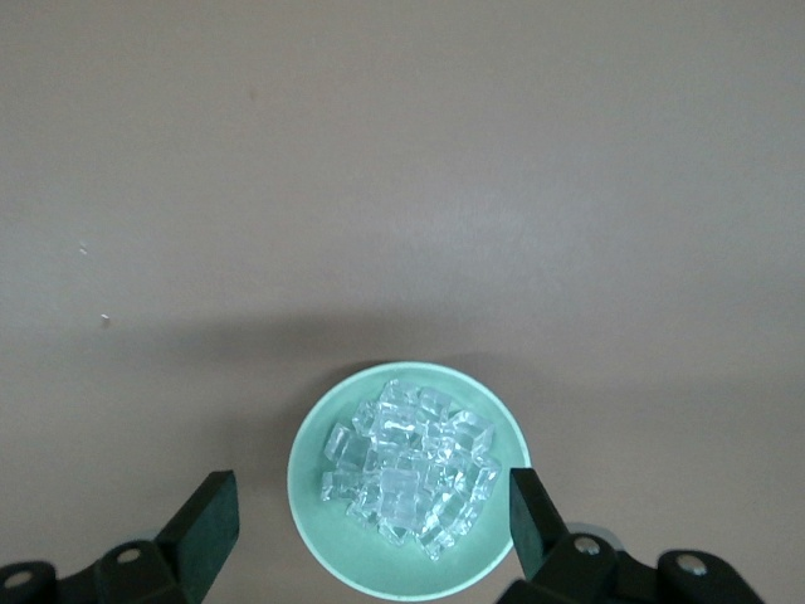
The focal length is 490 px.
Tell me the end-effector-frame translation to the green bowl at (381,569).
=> Left by 0.2 centimeters, then down by 11.1 centimeters, then forward by 11.1 centimeters
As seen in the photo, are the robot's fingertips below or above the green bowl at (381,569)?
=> Above
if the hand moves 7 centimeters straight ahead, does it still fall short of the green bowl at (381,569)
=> Yes
